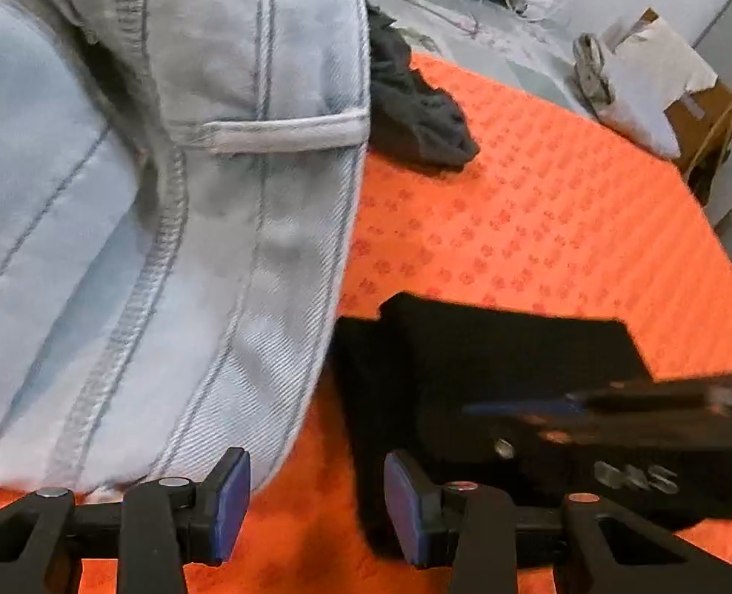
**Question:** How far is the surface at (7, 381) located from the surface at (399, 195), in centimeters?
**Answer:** 29.2

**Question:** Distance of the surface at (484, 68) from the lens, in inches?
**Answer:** 25.0

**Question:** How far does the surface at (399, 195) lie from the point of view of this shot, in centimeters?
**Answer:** 39.7

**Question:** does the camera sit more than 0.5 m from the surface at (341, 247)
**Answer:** No.

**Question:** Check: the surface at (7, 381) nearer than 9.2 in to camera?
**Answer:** Yes.

